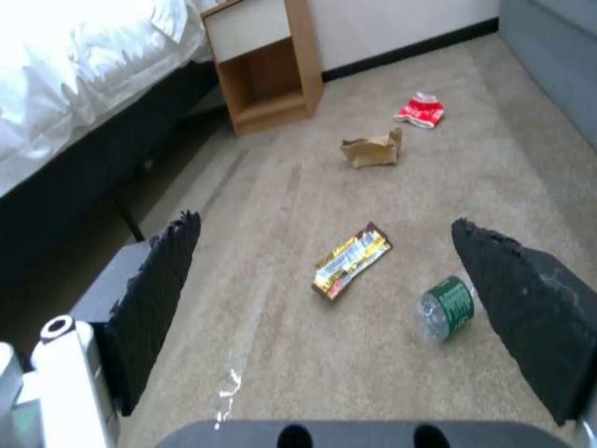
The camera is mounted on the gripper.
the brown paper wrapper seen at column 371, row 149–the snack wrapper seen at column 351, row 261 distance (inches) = 13.7
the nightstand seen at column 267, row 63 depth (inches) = 64.0
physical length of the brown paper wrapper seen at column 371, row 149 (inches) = 6.6
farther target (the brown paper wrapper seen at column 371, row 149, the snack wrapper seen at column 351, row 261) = brown paper wrapper
